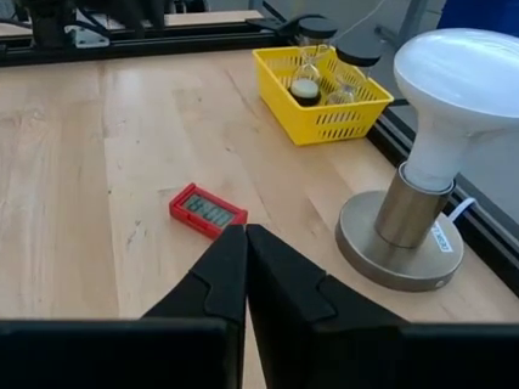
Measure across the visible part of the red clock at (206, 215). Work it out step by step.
True size ~ 3.5 cm
Endpoints: (199, 230), (216, 196)
Size in pixels = sqrt((216 - 199)**2 + (230 - 196)**2) = 38 px
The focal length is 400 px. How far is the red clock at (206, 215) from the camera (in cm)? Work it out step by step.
Depth = focal length * true size / size in pixels = 400 * 3.5 / 38 = 36.8 cm
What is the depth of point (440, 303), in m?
0.297
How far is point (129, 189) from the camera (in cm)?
38.2
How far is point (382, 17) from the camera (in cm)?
307.2
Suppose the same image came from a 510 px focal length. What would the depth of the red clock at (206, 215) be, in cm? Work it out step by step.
Depth = focal length * true size / size in pixels = 510 * 3.5 / 38 = 47.0 cm
